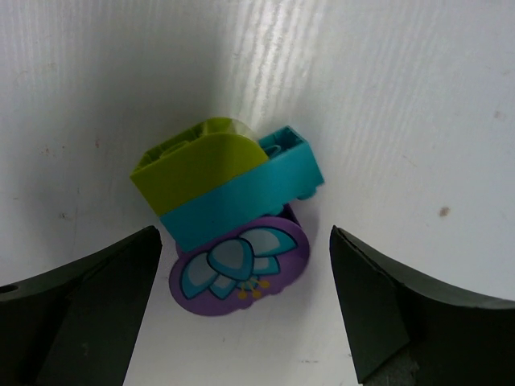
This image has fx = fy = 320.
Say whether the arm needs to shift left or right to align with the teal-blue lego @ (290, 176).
Right
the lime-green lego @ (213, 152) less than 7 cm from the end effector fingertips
Yes
